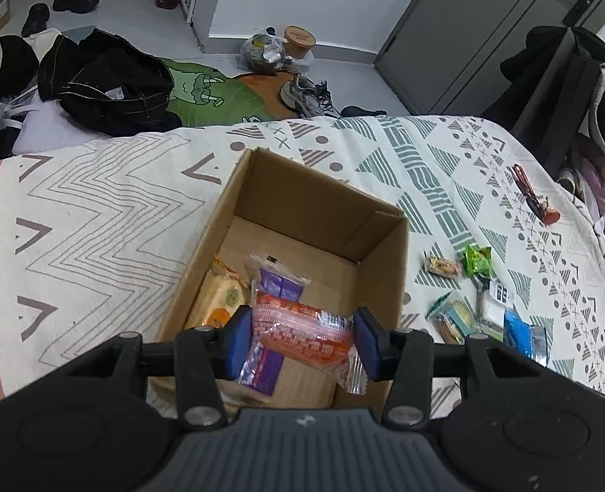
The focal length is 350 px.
Question: For point (495, 192) and the orange-and-yellow pack @ (219, 299), which is farther from the camera?
Answer: point (495, 192)

Question: how far apart the orange-and-yellow pack @ (219, 299) and the purple packet @ (282, 282)
Measure in mm. Digits only.
Answer: 59

Question: Calculate the distance from the open cardboard box @ (382, 247) to the bed @ (89, 219). Measure in mm. Digits only.
Answer: 287

Question: What distance separates the red-orange wrapped snack @ (303, 326) from point (297, 81) in mm? Digits only.
Answer: 1176

Question: Estimate the real-world distance between point (315, 237) and point (358, 224). Measure in mm. Digits only.
Answer: 49

Question: Is it the bed @ (89, 219) or the red-orange wrapped snack @ (303, 326) that's farther from the camera?
Answer: bed

Question: What's the distance to the open cardboard box @ (382, 247) from the camera position in mm? Digits only.
Answer: 328

